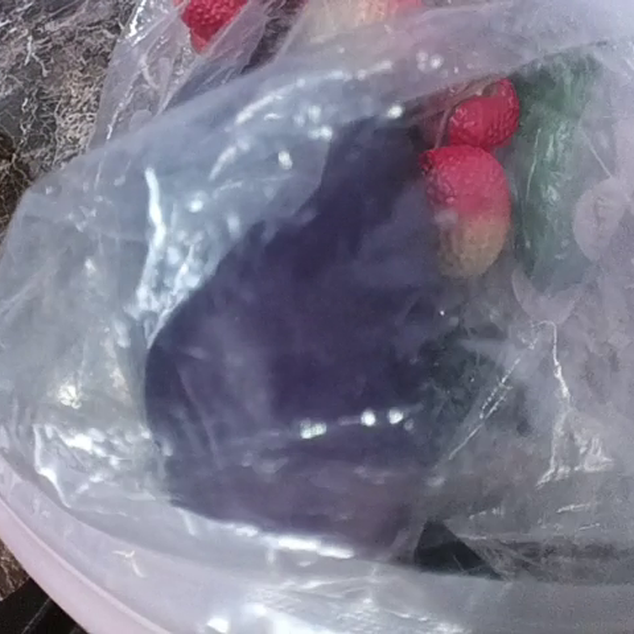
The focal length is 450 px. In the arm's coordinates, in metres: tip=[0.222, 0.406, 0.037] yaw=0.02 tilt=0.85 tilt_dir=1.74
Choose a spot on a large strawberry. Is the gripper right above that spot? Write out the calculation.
Large strawberry: at (473, 172)
Spot straight below the gripper: (284, 537)
Error right in the image: about 0.062 m
Error up in the image: about 0.095 m
Image right, in the arm's axes = (cos(yaw), sin(yaw)) = (cos(0.02), sin(0.02)) = (1.000, 0.020)
Image up, in the arm's axes = (-sin(yaw), cos(yaw)) = (-0.020, 1.000)
Move = error right * image right + error up * image up = 0.062 * (1.000, 0.020) + 0.095 * (-0.020, 1.000) = (0.060, 0.096) m
Goal = tip + move = (0.222, 0.406) + (0.060, 0.096) = (0.282, 0.502) m
Length of the move = sqrt(0.060^2 + 0.096^2) = 0.113 m
Lined up (within 0.02 m)? 0.113 >= 0.02, so no
